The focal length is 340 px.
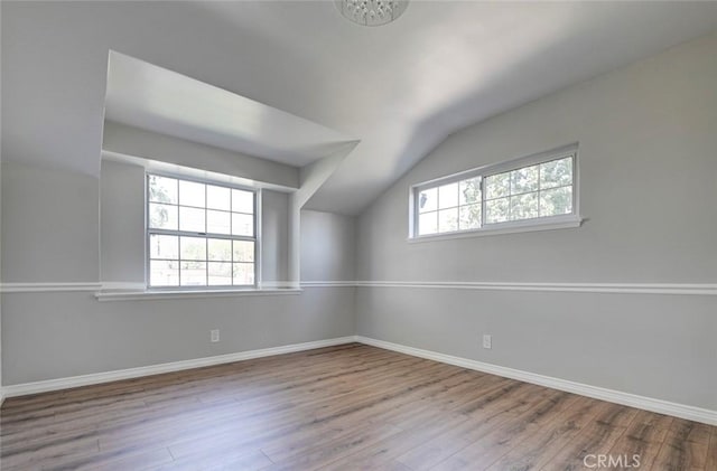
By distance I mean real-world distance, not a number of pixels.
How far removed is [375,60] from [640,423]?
2.89m

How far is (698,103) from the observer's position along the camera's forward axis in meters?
2.22

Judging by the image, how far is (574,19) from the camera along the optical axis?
204cm

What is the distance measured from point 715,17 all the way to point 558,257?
1739 mm

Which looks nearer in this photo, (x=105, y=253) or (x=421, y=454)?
(x=421, y=454)

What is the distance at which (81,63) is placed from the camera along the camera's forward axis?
6.64 ft

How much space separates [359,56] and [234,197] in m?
2.40

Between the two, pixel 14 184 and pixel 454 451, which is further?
pixel 14 184

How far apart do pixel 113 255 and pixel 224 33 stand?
2265 mm

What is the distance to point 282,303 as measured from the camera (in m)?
4.11

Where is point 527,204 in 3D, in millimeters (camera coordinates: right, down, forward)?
(1517, -282, 3096)

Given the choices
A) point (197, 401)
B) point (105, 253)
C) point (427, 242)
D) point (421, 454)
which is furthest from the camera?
point (427, 242)

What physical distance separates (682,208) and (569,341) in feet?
3.95

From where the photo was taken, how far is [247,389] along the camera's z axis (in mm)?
2750

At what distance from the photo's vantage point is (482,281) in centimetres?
334

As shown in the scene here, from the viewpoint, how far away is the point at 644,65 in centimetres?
243

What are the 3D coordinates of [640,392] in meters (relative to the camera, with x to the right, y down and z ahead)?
(1.93, 1.08, 2.36)

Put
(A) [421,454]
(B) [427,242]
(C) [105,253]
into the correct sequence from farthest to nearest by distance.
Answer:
(B) [427,242] → (C) [105,253] → (A) [421,454]

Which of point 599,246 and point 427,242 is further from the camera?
point 427,242

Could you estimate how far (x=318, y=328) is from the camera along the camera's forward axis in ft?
14.5

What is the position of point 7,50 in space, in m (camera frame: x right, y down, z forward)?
(-1.91, -1.01, 1.87)

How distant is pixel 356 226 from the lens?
4.84 meters

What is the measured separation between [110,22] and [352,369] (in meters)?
3.15
